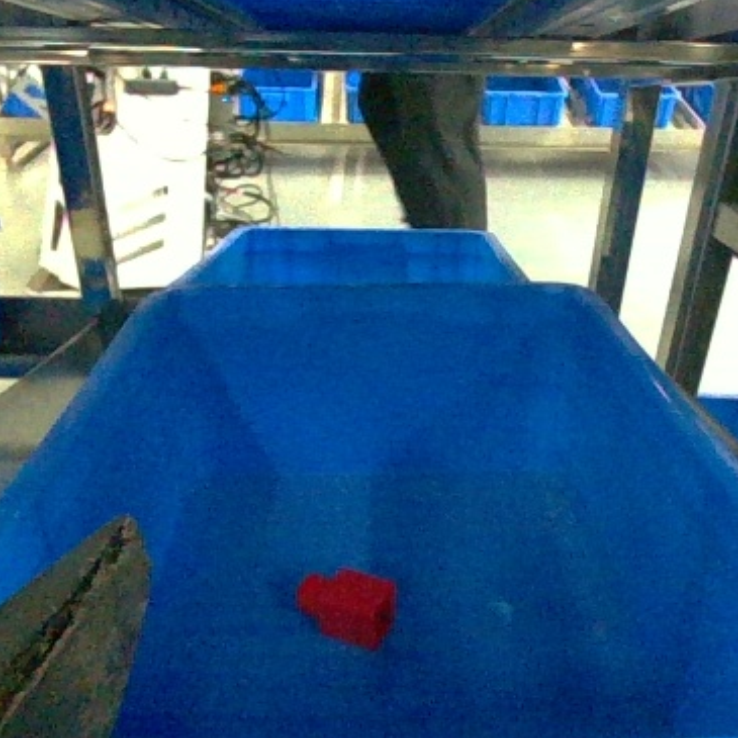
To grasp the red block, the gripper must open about 4 centimeters.
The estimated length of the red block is 6 centimeters.
